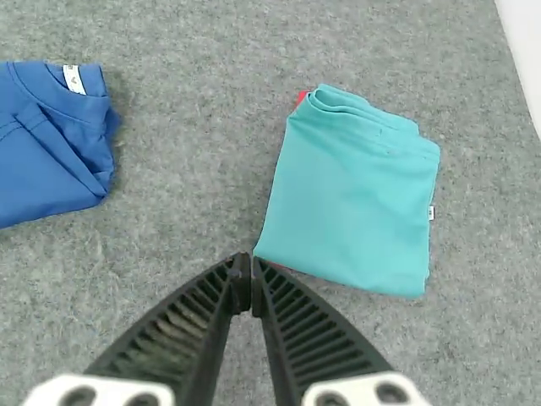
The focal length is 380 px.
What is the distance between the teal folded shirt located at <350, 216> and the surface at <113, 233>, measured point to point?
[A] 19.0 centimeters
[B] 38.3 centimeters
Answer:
A
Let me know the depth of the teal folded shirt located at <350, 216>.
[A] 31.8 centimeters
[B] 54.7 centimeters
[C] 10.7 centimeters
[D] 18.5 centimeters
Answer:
A
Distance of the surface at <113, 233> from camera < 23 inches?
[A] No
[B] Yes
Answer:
B
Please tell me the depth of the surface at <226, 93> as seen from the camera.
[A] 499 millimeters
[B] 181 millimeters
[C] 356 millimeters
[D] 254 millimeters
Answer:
C
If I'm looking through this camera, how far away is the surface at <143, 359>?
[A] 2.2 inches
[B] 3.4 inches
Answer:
B
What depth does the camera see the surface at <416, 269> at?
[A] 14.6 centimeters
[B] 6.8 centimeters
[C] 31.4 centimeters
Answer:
C
